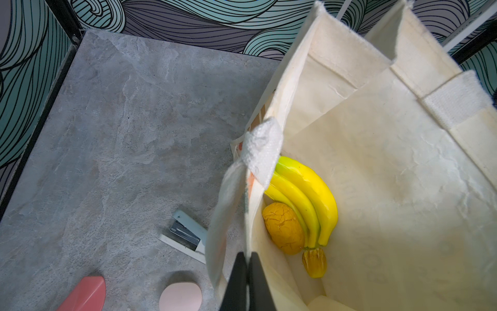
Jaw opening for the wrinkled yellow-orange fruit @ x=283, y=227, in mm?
55 millimetres.
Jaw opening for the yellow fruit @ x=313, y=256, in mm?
38 millimetres.
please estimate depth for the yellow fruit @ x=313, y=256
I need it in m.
0.297 metres.
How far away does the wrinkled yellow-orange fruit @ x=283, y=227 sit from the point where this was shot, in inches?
11.8 inches.
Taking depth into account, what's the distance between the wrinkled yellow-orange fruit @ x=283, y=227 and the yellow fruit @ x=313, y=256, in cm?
6.7 centimetres.
